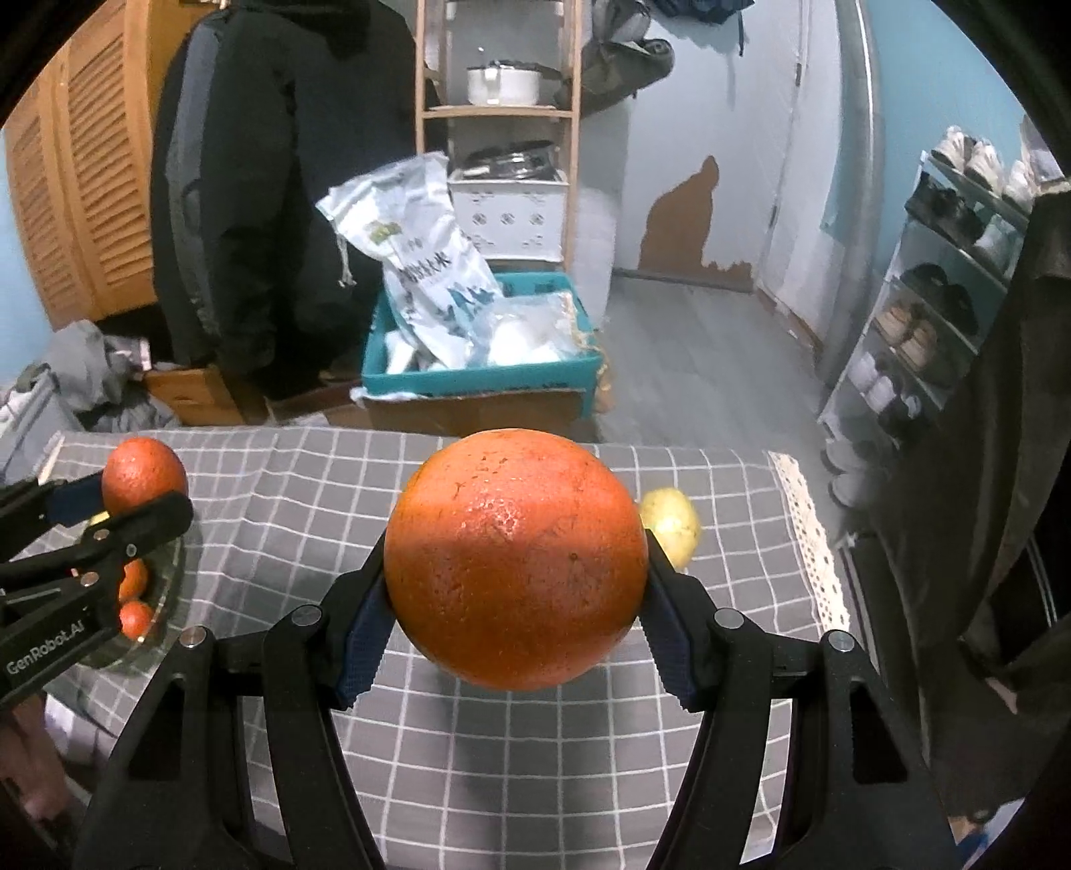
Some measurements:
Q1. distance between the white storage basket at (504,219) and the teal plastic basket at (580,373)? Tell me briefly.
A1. Straight line: 35.0 cm.

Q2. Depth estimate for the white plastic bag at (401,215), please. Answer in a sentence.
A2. The white plastic bag at (401,215) sits about 54.5 cm away.

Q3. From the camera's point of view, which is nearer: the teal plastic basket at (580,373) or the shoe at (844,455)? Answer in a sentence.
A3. That would be the teal plastic basket.

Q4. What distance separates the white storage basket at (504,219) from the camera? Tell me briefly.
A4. Close to 69.9 cm.

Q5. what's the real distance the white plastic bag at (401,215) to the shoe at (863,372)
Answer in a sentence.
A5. That's roughly 113.3 cm.

